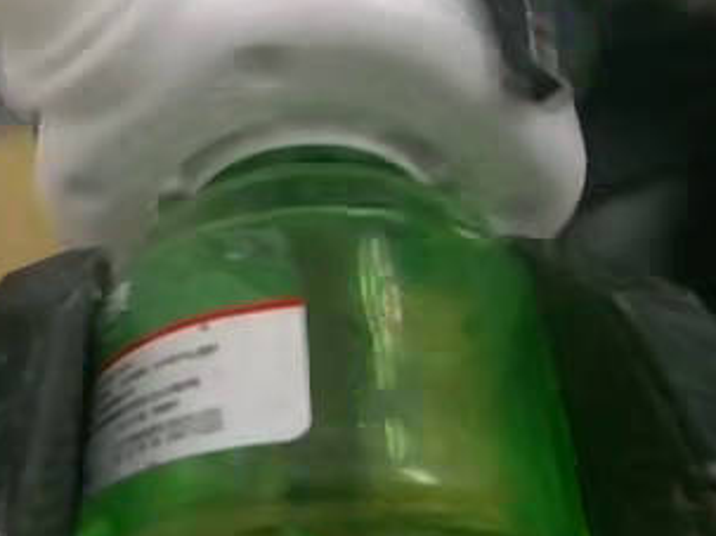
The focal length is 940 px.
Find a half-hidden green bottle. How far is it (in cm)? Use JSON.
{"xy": [332, 447], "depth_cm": 6.5}
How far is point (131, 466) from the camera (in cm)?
7.1
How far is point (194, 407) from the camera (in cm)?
6.9
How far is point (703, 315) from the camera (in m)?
0.073
